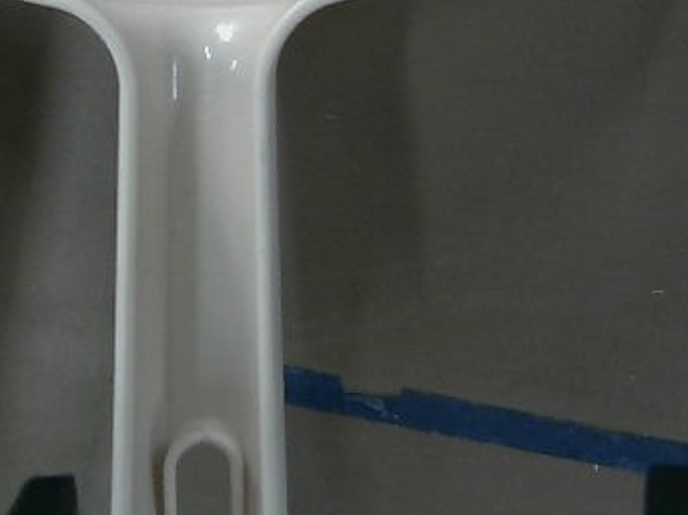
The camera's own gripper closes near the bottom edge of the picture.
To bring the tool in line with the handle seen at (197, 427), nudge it left.
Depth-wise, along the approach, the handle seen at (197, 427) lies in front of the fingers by 1.1 cm.
